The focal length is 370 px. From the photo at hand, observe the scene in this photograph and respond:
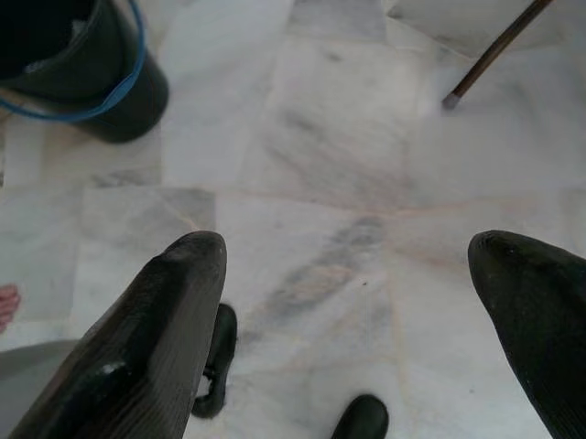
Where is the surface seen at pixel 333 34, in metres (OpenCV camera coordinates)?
(0.091, -0.383, 0.782)

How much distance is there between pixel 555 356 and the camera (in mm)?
68

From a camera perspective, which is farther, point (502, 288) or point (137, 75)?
point (137, 75)

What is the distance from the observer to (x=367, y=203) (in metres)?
0.679

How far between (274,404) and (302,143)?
1.573ft

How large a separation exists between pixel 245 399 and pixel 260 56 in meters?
0.688

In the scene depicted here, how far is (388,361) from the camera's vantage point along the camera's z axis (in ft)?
2.001

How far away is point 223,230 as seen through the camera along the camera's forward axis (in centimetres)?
71.9

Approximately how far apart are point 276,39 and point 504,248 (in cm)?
82.8

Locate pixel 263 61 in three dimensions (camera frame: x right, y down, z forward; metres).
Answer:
(-0.060, -0.333, 0.803)

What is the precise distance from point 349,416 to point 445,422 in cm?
15.2

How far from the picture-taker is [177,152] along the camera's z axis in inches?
31.21

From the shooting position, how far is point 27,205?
2.799ft

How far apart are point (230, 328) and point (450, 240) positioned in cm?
41.2

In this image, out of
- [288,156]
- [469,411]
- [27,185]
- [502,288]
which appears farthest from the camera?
[27,185]

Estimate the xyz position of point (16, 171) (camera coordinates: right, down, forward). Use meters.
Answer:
(-0.652, -0.103, 0.877)

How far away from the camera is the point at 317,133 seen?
732 millimetres

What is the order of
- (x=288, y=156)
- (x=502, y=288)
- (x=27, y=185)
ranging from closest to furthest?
(x=502, y=288) < (x=288, y=156) < (x=27, y=185)

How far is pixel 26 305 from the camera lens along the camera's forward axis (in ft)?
2.592

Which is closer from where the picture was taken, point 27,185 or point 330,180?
point 330,180

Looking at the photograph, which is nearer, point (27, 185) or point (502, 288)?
point (502, 288)

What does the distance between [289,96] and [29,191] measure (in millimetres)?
642

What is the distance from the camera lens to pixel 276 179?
2.376ft
